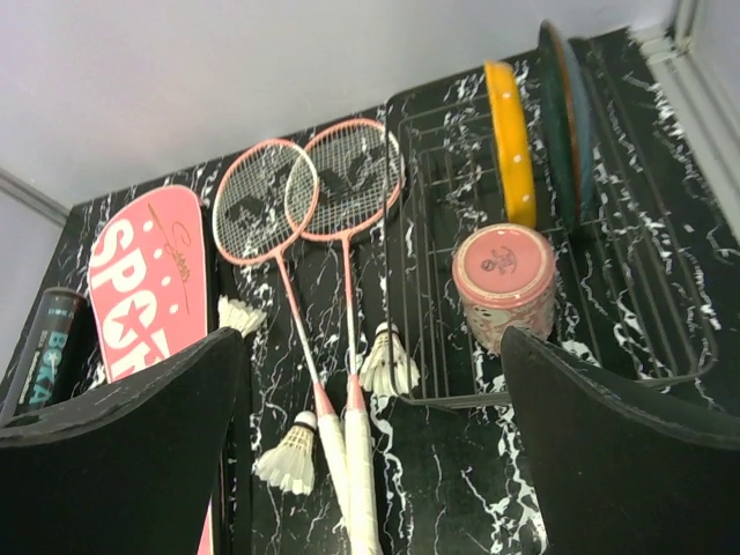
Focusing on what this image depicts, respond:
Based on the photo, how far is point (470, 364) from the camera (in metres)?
0.502

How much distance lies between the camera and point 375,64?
69.8cm

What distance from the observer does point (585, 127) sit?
0.381 metres

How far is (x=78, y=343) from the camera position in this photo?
747 millimetres

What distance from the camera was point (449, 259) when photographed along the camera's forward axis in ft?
1.882

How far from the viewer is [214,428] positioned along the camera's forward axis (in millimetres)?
124

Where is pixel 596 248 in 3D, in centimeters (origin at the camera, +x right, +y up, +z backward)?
(25.0, 3.9, -50.9)

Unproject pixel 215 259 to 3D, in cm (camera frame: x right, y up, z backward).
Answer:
(-25.5, 3.7, -72.5)

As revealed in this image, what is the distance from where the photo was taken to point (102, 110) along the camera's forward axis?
0.760m

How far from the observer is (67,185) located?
3.039 feet

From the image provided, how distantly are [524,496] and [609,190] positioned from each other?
0.359m

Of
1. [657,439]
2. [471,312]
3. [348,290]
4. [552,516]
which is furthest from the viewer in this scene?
[348,290]

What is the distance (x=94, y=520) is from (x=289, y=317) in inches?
21.70

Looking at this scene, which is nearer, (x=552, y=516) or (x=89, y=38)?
(x=552, y=516)

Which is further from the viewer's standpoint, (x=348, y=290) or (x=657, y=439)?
(x=348, y=290)

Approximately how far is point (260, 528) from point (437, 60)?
0.685 m

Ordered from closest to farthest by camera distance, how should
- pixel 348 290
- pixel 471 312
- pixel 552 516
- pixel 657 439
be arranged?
1. pixel 657 439
2. pixel 552 516
3. pixel 471 312
4. pixel 348 290

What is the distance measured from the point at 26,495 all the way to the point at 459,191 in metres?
0.600

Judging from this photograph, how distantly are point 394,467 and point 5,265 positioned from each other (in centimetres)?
85.4

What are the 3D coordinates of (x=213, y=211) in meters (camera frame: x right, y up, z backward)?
(-0.274, 0.121, -0.766)

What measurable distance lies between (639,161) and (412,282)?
1.019 feet

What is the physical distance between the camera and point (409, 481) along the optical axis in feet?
1.533

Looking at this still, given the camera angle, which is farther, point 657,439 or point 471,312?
point 471,312
